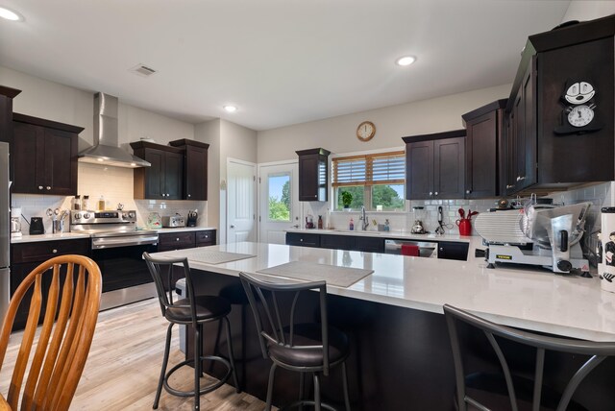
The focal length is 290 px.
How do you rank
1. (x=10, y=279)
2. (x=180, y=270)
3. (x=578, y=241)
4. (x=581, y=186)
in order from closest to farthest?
1. (x=578, y=241)
2. (x=581, y=186)
3. (x=10, y=279)
4. (x=180, y=270)

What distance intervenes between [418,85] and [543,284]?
3.14m

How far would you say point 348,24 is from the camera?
2.56 metres

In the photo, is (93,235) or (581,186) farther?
(93,235)

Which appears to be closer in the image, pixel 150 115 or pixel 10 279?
pixel 10 279

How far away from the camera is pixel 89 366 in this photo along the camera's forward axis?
2354 millimetres

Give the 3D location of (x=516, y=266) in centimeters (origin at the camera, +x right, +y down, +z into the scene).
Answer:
(125, 36, 174)

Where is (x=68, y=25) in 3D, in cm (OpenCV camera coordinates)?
(-210, -159, 256)

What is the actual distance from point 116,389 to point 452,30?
3.97 metres

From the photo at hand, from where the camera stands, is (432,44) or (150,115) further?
(150,115)

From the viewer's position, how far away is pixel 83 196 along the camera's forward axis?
393 cm

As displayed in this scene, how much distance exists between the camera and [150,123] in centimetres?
476

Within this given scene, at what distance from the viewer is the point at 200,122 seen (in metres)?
5.36

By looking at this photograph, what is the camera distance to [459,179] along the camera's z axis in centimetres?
377

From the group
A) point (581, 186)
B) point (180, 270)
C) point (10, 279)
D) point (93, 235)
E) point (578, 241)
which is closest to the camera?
point (578, 241)

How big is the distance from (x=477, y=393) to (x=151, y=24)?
335cm

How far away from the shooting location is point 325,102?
441 cm

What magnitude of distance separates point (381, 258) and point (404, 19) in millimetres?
2048

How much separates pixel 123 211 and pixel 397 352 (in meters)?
4.28

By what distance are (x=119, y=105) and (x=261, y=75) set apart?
2.39m

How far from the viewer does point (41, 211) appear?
357 cm

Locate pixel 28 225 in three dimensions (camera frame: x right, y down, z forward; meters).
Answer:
(-3.32, 0.23, 3.45)

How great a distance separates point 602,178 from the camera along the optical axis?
1.45m
